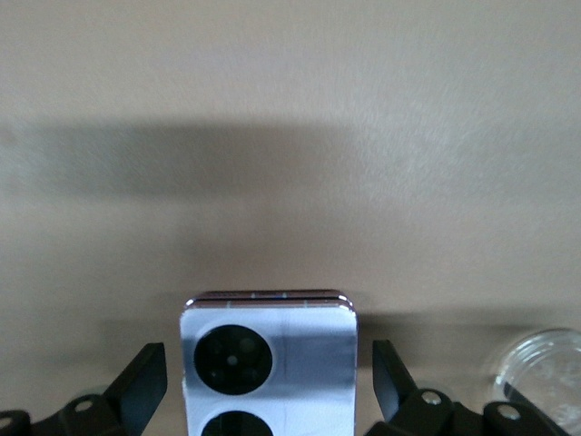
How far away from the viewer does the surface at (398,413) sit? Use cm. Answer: Estimated at 9.7cm.
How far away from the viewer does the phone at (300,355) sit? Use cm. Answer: Estimated at 14.7cm.
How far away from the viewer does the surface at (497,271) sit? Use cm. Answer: Estimated at 15.4cm.
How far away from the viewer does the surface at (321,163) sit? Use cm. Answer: Estimated at 14.6cm.
